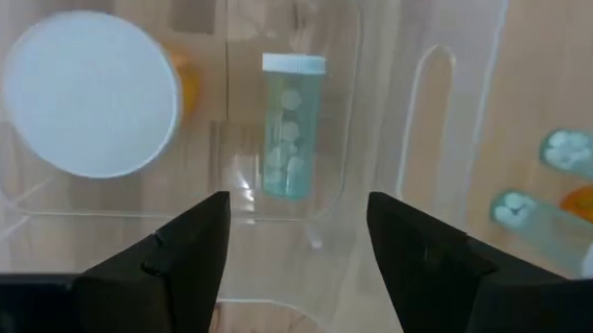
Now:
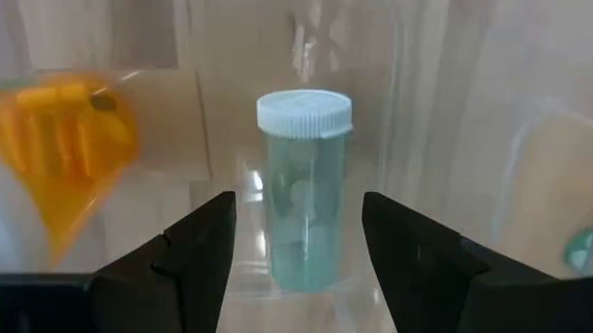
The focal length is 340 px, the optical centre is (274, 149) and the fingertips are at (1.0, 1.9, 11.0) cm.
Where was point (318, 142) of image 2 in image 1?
[301, 77]
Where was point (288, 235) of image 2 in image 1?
[275, 160]
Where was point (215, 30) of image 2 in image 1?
[242, 11]
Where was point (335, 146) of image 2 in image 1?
[313, 83]
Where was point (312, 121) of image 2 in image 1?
[298, 62]
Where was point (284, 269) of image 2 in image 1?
[270, 184]
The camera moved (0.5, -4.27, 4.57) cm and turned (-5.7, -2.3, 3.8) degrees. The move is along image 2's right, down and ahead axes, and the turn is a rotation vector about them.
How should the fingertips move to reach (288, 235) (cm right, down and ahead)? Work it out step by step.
Match in image 1: (275, 160)
Lens distortion: small
With the camera's turn undone = (275, 160) rotated by (5.7, 2.3, -3.8) degrees = (288, 126)
Disparity in y = 126 − 235 = -109 px
Pixels from centre = 126 − 149 = -23 px
Depth = (focal length × move down − pixels from centre × move ahead) / disparity = (340 × (-4.27) − (-23) × 4.57) / (-109) = (-1451.8 − (-105.11)) / (-109) = -1346.69 / (-109) = 12.4 cm
Right of the camera = (x − centre x) × depth / focal length = (288 − 274) × 12.4 / 340 = 0.5 cm
Down from the camera = (y − centre y) × depth / focal length = (235 − 149) × 12.4 / 340 = 3.1 cm
From the fingertips = (right, down, depth) − fingertips = (0.5, 3.1, 12.4) − (1.0, 1.9, 11.0) = (-0.5, 1.2, 1.4) cm
Between the fingers? maybe
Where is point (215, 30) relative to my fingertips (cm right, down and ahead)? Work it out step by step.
Match in image 1: (242, 11)
Lens distortion: small
With the camera's turn undone = (242, 11) rotated by (5.7, 2.3, -3.8) degrees = (244, -27)
Disparity in y = -27 − 30 = -57 px
Pixels from centre = -27 − 149 = -176 px
Depth = (focal length × move down − pixels from centre × move ahead) / disparity = (340 × (-4.27) − (-176) × 4.57) / (-57) = (-1451.8 − (-804.32)) / (-57) = -647.48 / (-57) = 11.4 cm
Right of the camera = (x − centre x) × depth / focal length = (215 − 274) × 11.4 / 340 = -2.0 cm
Down from the camera = (y − centre y) × depth / focal length = (30 − 149) × 11.4 / 340 = -4.0 cm
From the fingertips = (right, down, depth) − fingertips = (-2.0, -4.0, 11.4) − (1.0, 1.9, 11.0) = (-3.0, -5.9, 0.4) cm
Between the fingers? no
